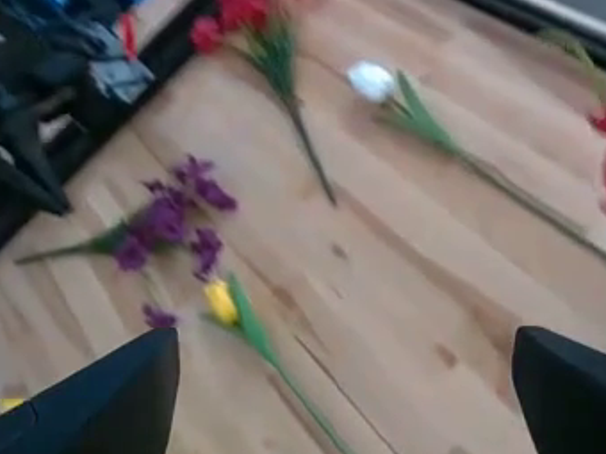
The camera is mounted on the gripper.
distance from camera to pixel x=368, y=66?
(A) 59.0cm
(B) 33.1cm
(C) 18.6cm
A

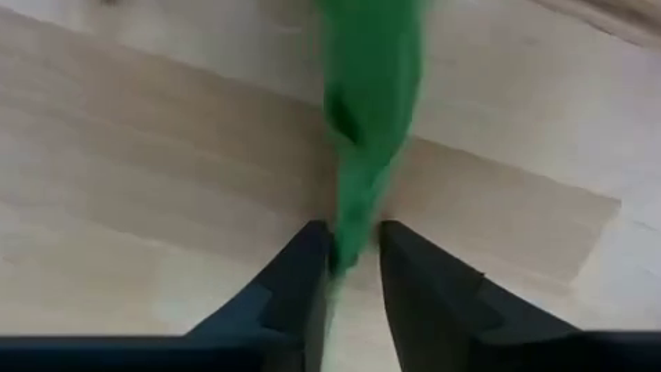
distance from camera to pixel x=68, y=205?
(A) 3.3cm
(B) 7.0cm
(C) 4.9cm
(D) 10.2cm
D

